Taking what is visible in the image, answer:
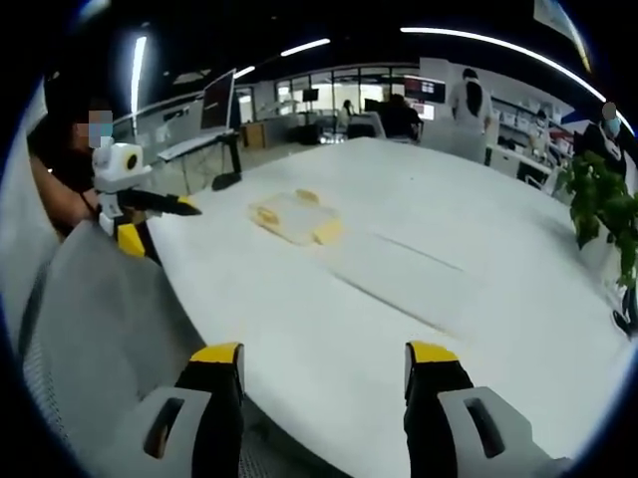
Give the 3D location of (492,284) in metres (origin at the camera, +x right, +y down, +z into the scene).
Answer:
(0.245, 0.057, 0.229)

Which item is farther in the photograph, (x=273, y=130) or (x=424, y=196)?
(x=273, y=130)

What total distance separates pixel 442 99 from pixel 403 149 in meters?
2.82

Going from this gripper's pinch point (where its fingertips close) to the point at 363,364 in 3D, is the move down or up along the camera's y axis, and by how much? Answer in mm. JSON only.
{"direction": "down", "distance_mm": 57}

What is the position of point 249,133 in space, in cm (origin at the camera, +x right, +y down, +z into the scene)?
(-180.0, -271.8, 442.2)

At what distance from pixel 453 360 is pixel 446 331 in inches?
5.72

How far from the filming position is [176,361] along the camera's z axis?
16.3 centimetres

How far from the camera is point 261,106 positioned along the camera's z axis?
15.568ft

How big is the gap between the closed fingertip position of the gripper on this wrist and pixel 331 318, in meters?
0.09

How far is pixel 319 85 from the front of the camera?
4432 millimetres

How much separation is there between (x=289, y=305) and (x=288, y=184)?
0.38 metres

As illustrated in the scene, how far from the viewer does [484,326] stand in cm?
18.2

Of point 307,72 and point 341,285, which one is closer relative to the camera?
point 341,285

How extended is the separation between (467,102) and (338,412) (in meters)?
2.81

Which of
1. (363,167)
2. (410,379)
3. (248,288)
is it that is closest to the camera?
(410,379)

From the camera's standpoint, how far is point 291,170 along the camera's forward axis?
2.076 ft

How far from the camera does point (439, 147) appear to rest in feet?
3.83

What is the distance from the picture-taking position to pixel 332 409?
0.14 m

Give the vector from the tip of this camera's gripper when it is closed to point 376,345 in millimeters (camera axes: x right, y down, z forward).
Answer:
(41, 44, 59)

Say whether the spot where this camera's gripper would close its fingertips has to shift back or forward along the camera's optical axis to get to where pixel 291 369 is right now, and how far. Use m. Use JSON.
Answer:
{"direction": "forward", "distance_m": 0.043}

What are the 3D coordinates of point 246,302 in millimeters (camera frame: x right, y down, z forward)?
(-92, 69, 236)

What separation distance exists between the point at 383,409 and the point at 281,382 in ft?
0.31

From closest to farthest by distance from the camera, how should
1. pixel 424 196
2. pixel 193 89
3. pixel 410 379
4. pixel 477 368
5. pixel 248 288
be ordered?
pixel 410 379, pixel 477 368, pixel 248 288, pixel 424 196, pixel 193 89

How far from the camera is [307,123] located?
4.66 m

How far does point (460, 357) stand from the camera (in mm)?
161

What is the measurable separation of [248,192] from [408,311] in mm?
459
